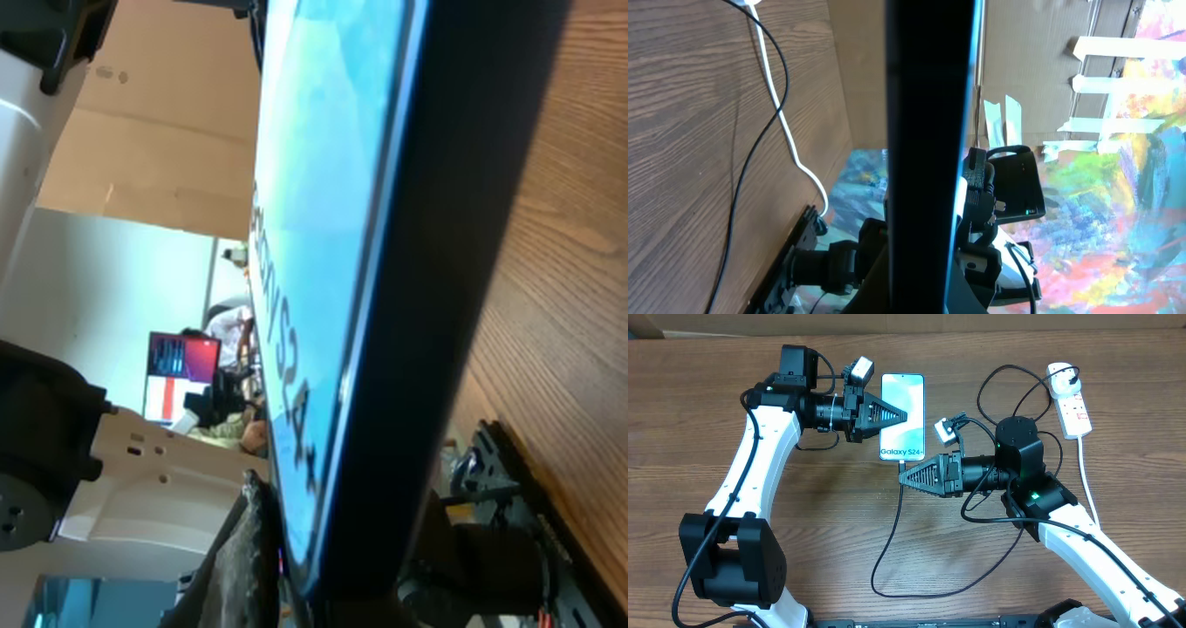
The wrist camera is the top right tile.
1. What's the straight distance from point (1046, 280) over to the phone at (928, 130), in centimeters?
155.3 cm
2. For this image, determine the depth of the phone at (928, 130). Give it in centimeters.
4.4 cm
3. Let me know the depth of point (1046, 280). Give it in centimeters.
132.8 cm
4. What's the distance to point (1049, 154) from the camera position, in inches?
39.6 in
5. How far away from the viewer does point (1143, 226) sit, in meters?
1.141 m
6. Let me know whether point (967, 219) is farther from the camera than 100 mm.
yes
